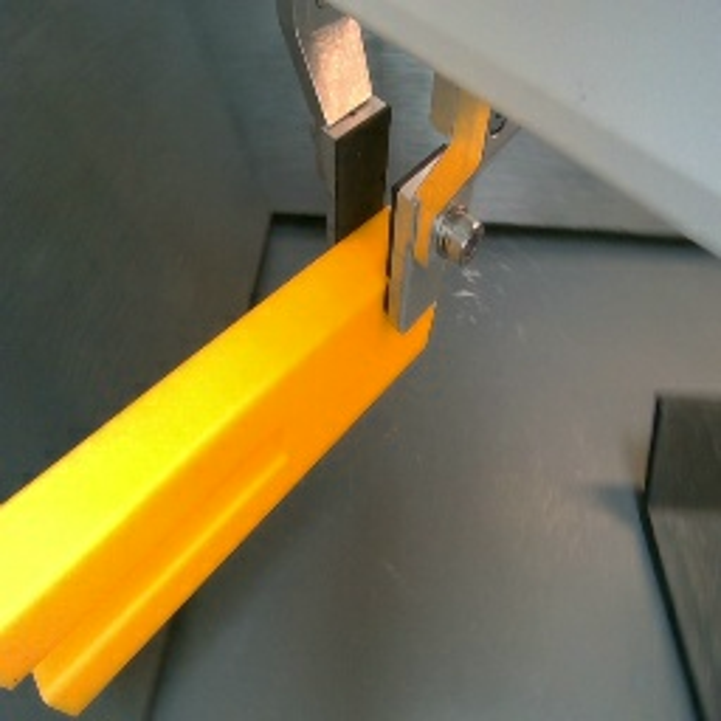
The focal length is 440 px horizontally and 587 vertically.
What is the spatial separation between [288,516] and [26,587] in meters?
0.115

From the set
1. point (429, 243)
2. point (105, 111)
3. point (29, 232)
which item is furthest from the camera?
point (105, 111)

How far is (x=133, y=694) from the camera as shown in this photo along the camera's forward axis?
16.0cm

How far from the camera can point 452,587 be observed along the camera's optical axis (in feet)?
0.627

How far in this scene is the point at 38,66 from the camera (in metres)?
0.197

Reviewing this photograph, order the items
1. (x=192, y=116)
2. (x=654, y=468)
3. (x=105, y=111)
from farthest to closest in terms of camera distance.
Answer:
(x=192, y=116), (x=105, y=111), (x=654, y=468)

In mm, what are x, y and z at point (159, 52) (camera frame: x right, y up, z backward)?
(-114, 139, -259)

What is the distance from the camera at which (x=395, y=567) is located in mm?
196

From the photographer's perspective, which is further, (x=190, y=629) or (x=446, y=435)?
(x=446, y=435)

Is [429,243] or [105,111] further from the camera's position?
[105,111]

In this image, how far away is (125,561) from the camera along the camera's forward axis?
4.72 inches

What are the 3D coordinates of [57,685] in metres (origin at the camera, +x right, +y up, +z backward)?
(-0.082, -0.067, -0.121)

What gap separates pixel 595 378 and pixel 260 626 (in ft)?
0.655

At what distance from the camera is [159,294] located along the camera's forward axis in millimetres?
215

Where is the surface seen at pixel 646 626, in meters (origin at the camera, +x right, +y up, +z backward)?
(0.123, -0.083, -0.183)

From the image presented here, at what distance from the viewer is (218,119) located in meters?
0.285

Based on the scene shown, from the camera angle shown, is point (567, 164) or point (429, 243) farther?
point (567, 164)

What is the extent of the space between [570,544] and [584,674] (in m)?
0.041

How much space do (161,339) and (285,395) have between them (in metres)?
0.099

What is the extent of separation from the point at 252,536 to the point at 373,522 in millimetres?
57

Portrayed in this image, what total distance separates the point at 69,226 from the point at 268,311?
0.109 meters

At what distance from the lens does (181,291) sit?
8.90 inches

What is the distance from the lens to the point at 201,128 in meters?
0.270
